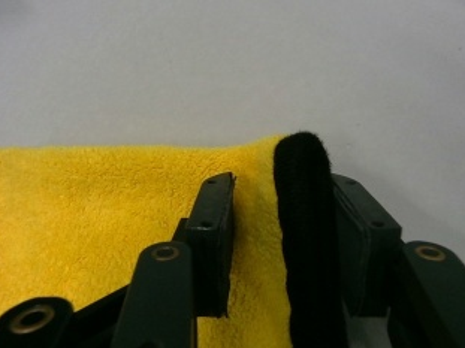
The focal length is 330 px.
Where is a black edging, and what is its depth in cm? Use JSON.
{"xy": [302, 178], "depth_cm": 8.1}
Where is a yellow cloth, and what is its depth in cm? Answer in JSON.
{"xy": [68, 206], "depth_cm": 12.1}
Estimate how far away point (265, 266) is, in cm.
8.4
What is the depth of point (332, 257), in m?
0.08
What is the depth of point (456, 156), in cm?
11.1
